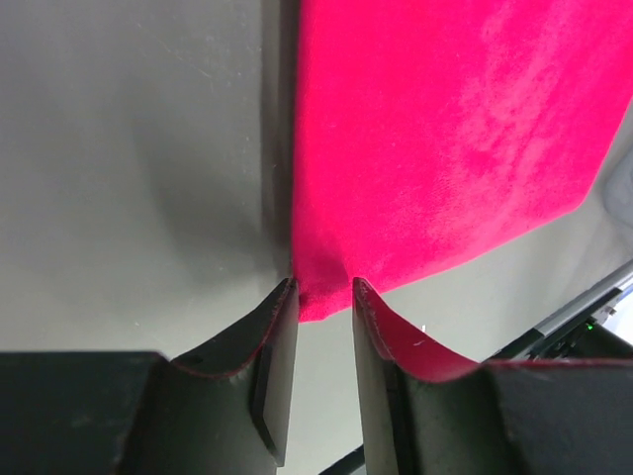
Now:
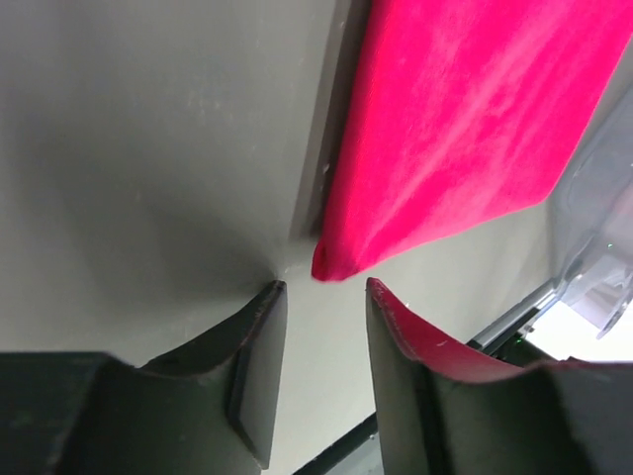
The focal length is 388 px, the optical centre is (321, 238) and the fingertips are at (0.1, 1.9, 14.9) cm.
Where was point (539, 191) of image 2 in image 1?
[571, 199]
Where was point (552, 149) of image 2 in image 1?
[578, 157]
